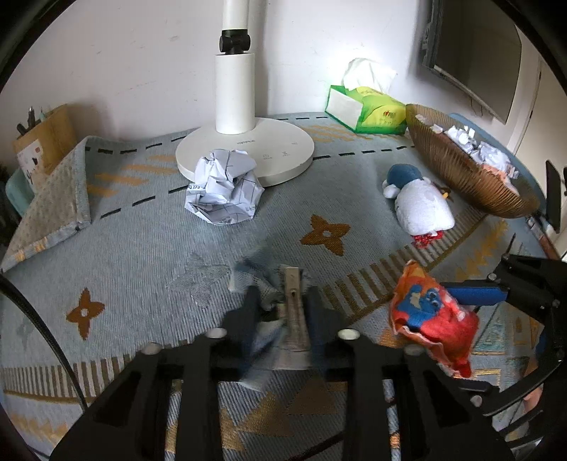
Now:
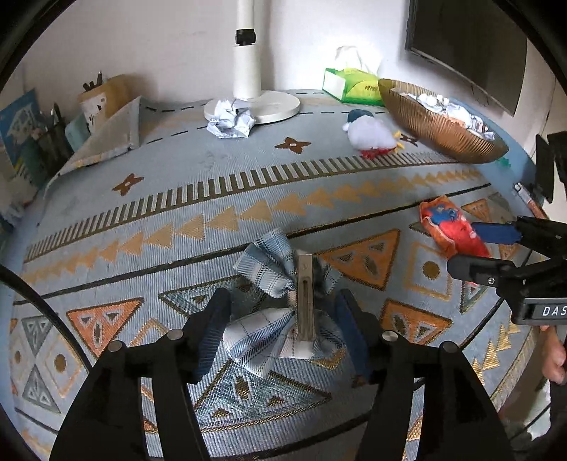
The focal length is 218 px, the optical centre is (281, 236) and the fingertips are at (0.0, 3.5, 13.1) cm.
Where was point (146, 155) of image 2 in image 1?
[103, 248]
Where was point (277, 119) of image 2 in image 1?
[290, 177]
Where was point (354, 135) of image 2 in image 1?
[411, 217]
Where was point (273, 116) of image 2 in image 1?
[285, 172]
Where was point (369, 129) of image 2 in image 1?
[429, 206]
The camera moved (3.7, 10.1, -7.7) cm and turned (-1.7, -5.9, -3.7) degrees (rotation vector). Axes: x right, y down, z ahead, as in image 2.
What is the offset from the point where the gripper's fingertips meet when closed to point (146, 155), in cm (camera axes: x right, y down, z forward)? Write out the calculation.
Match in image 1: (103, 248)
Lens distortion: too large to triangulate
Estimated depth ~ 22.9 cm
Right of the camera ~ -17.3 cm
Down from the camera ~ -10.4 cm
Offset = (right, down, depth) - fingertips = (-17.3, -10.4, 22.9) - (0.0, 3.5, 13.1) = (-17.3, -13.9, 9.8) cm
Between the fingers? no
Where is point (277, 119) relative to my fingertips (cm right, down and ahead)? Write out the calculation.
Match in image 1: (290, 177)
Lens distortion: too large to triangulate
Estimated depth ~ 26.9 cm
Right of the camera ~ -0.5 cm
Down from the camera ~ -16.1 cm
Offset = (right, down, depth) - fingertips = (-0.5, -16.1, 26.9) - (0.0, 3.5, 13.1) = (-0.5, -19.6, 13.8) cm
Between the fingers? no
